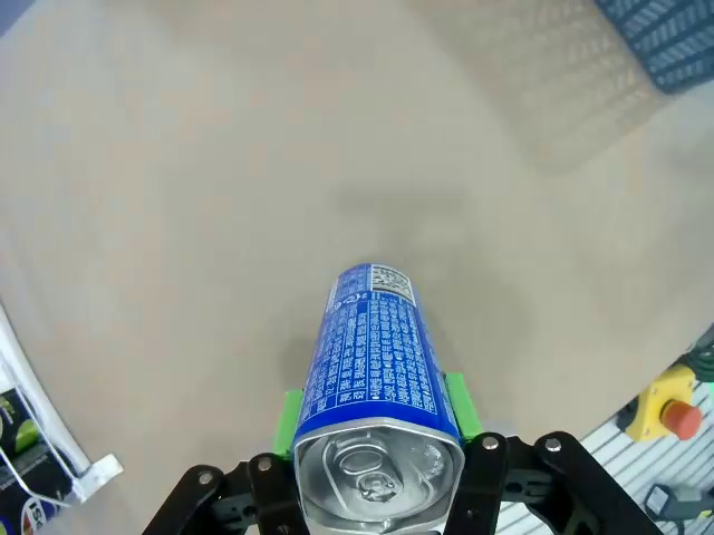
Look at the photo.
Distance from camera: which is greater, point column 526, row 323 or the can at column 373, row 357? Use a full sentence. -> Given point column 526, row 323 and the can at column 373, row 357, the farther one from the lens is point column 526, row 323.
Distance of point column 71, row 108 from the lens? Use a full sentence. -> Point column 71, row 108 lies at roughly 9.3 in from the camera.
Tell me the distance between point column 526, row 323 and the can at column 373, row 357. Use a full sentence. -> Measured in 3D, the distance from point column 526, row 323 to the can at column 373, row 357 is 6.5 in.
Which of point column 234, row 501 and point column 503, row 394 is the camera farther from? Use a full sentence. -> Comparing point column 234, row 501 with point column 503, row 394, the object at greater depth is point column 503, row 394.
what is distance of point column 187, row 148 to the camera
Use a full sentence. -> In this image, the depth of point column 187, row 148 is roughly 9.5 in.
